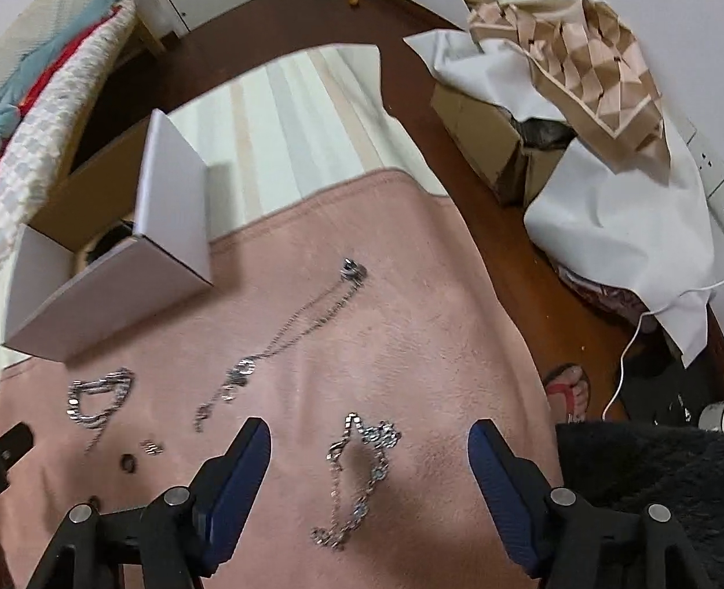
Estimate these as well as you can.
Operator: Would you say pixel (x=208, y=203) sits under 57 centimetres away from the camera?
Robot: Yes.
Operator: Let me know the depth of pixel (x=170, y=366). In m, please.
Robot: 0.204 metres.
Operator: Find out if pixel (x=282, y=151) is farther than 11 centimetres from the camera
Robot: Yes.
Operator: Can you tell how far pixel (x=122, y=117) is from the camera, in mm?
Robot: 1273 millimetres.
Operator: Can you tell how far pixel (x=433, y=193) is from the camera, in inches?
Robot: 10.1 inches.
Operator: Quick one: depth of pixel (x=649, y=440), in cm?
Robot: 16.2 centimetres.
